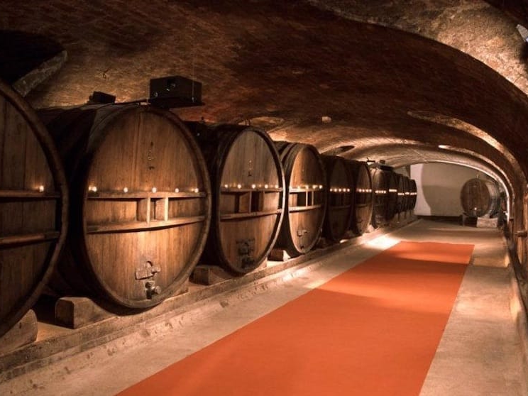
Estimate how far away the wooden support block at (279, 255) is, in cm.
693.8
